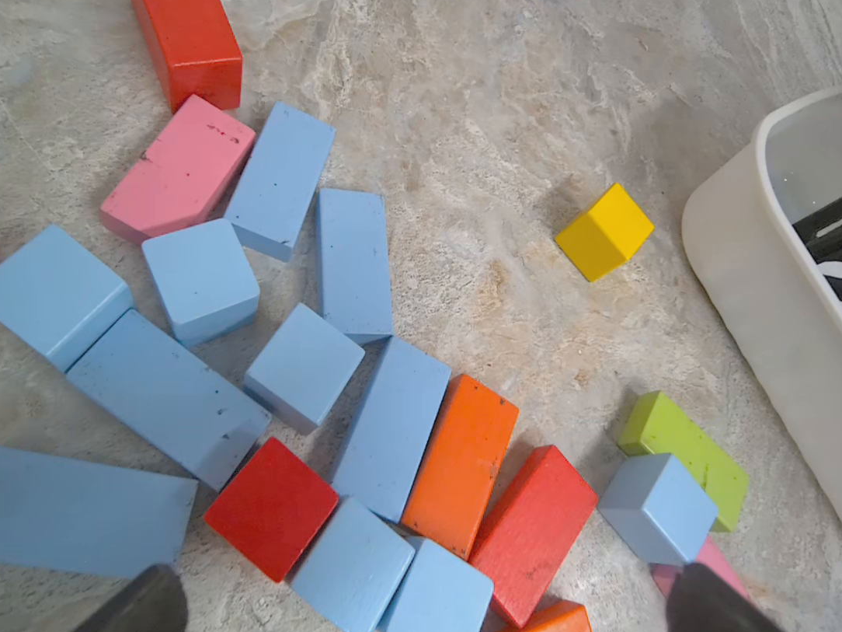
Moving the blue cube at (200, 267) horizontally to reach the blue block at (50, 293): right or left?
Answer: left
Should the gripper go down or up in the frame to widen its gap from the blue cube at (200, 267)?
Answer: down
